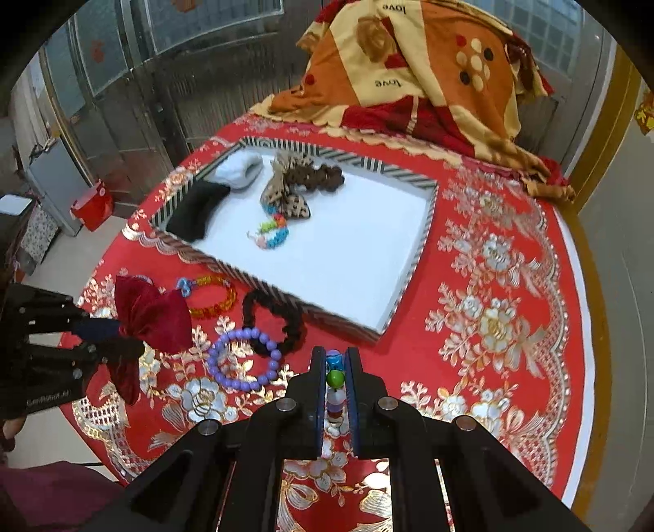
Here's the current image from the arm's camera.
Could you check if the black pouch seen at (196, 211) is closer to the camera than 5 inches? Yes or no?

no

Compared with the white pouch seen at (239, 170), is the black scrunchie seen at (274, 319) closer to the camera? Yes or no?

yes

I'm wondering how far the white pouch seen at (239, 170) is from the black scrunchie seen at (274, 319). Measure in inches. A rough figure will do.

Taking depth into account, the black scrunchie seen at (274, 319) and the white pouch seen at (239, 170) are 8 inches apart.

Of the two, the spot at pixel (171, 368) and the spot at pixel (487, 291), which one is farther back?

Checking the spot at pixel (171, 368) against the spot at pixel (487, 291), the farther from the camera turns out to be the spot at pixel (487, 291).

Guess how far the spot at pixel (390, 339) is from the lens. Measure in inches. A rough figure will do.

The spot at pixel (390, 339) appears at a camera distance of 9 inches.

